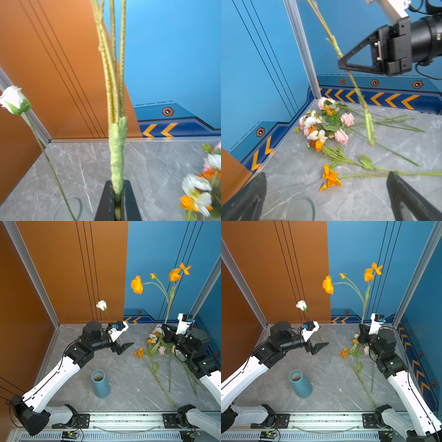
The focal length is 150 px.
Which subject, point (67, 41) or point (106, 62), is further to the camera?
point (67, 41)

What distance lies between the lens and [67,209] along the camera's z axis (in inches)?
13.44

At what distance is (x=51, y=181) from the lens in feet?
2.259

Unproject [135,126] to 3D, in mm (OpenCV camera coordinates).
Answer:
(116, 65, 681)

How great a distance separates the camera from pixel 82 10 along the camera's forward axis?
46.4cm

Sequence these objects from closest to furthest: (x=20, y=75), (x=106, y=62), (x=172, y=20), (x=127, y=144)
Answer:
1. (x=106, y=62)
2. (x=172, y=20)
3. (x=127, y=144)
4. (x=20, y=75)

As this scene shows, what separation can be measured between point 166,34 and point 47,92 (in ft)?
1.930

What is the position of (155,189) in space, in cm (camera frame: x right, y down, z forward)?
(14.6, 23.6, 48.8)

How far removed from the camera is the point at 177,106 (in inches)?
21.62

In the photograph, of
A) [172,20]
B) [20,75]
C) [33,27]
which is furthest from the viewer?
[20,75]

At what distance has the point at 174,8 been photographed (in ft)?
1.246

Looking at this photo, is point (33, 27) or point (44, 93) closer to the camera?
point (33, 27)

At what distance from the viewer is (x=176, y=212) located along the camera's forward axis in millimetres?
420

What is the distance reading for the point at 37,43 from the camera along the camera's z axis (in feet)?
1.963

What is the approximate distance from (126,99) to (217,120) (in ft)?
1.127

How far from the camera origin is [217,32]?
37.7cm

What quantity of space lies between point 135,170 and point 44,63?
0.551m

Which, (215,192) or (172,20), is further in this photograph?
(172,20)

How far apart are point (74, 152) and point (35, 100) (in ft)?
1.075

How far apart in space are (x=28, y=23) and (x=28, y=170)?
0.705 meters

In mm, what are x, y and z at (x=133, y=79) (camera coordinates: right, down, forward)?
(85, -108, 550)

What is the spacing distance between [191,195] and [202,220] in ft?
0.323

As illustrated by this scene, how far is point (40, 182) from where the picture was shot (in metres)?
0.713
